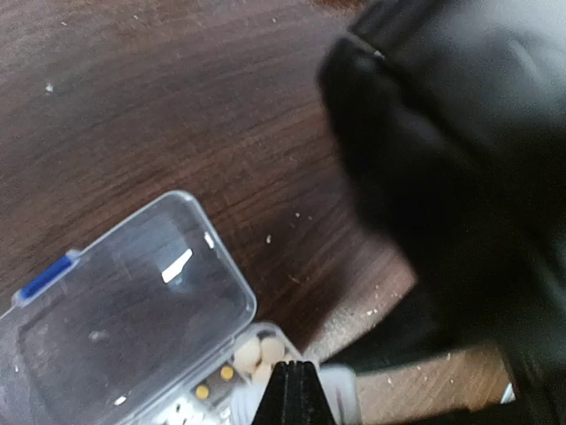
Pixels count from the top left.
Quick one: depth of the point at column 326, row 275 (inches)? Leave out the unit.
6.4
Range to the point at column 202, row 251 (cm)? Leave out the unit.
13.7
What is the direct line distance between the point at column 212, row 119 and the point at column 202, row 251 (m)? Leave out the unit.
0.072
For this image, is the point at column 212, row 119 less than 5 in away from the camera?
No.
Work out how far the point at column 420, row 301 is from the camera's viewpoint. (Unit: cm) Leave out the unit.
8.5
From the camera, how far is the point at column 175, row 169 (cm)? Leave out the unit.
13.9
